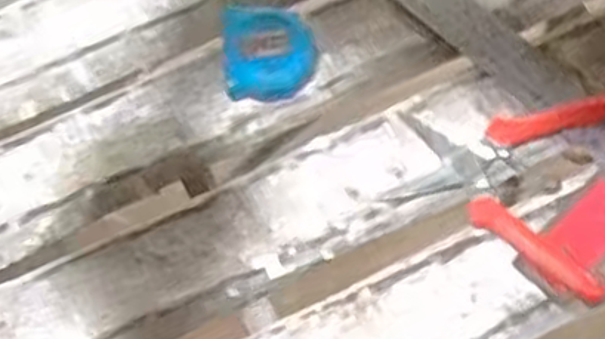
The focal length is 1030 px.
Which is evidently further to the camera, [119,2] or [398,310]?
[119,2]

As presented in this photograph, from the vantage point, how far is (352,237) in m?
0.663

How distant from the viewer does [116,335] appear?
65.0 cm

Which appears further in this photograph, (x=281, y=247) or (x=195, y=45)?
(x=195, y=45)

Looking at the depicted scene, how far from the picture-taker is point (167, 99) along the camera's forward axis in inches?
27.70

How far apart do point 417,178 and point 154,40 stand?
0.212 m

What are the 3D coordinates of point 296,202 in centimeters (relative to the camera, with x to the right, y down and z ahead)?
(-0.4, 2.1, 66.6)

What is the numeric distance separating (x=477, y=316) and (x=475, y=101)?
5.77 inches

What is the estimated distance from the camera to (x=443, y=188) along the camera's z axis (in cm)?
66.0

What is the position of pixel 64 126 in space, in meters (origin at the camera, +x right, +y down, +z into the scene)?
(-0.162, -0.029, 0.701)

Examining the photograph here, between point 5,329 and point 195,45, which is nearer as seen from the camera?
point 5,329

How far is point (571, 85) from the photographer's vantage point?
2.253 feet

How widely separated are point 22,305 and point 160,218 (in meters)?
0.102

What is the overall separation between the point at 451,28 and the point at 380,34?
4.9 cm

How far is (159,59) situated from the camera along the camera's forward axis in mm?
731

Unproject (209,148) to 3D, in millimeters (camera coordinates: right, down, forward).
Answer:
(-63, -14, 693)

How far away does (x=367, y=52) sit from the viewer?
2.310ft

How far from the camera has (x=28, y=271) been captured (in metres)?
0.674

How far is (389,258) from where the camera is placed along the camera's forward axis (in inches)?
47.59

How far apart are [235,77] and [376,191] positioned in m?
0.118

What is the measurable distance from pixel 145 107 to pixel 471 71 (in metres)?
0.224
